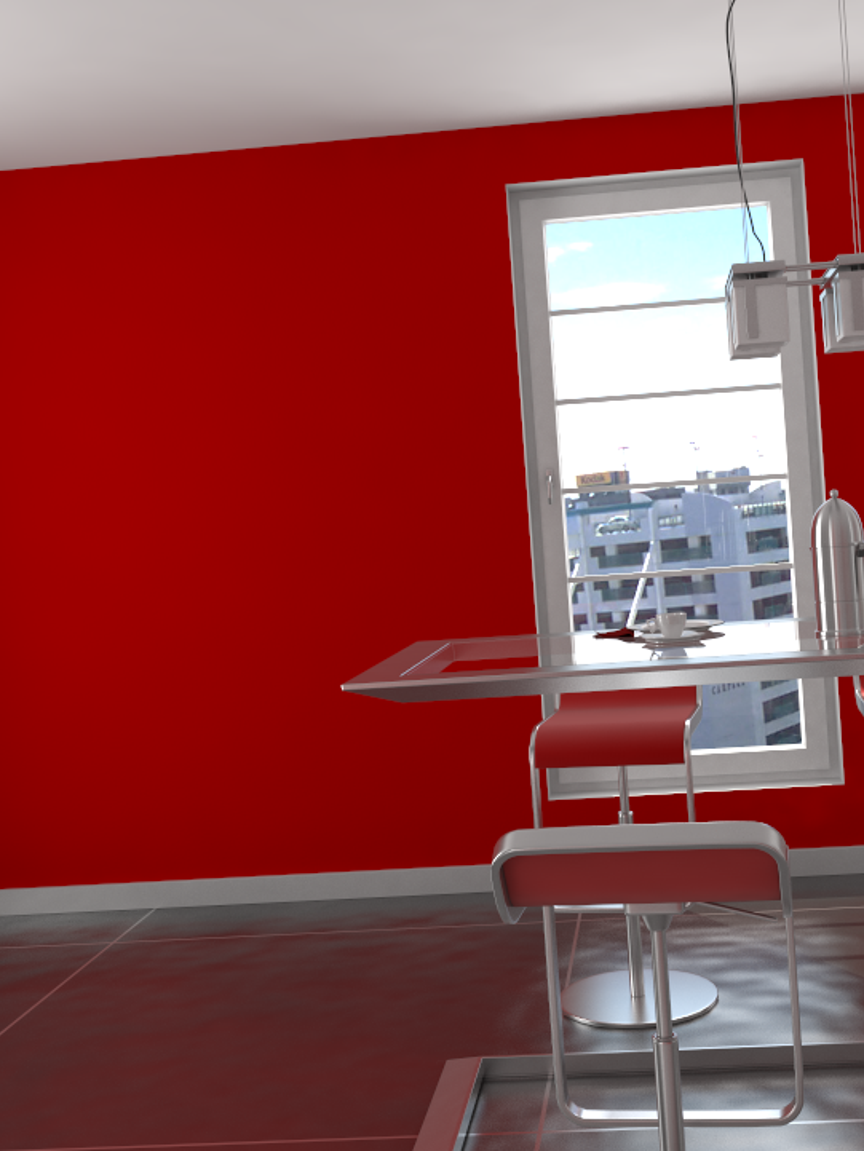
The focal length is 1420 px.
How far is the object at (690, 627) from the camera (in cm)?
312.2
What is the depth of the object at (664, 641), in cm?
291.0
